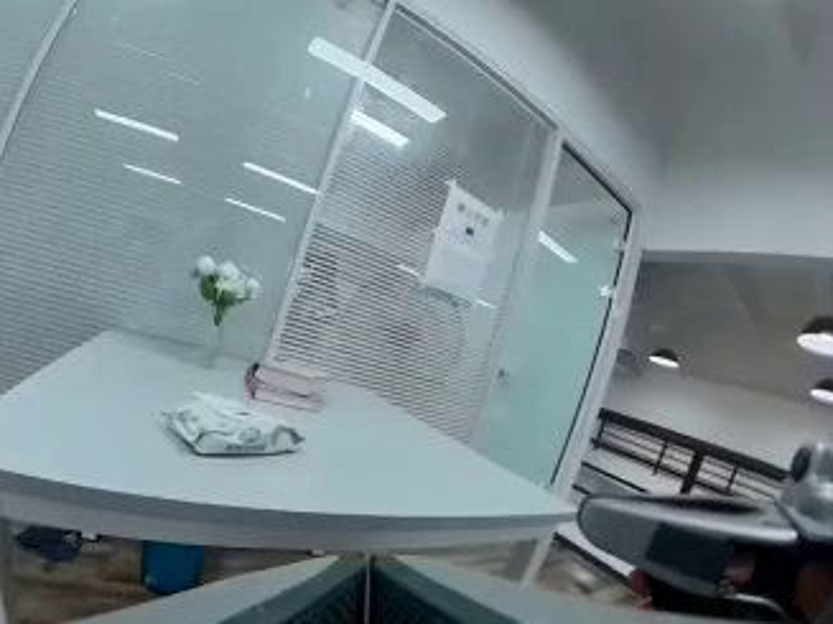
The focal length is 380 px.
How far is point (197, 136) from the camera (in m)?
1.141
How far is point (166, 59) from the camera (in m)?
1.031
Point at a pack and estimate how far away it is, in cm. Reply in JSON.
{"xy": [233, 434], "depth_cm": 51.0}
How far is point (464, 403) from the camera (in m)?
1.874
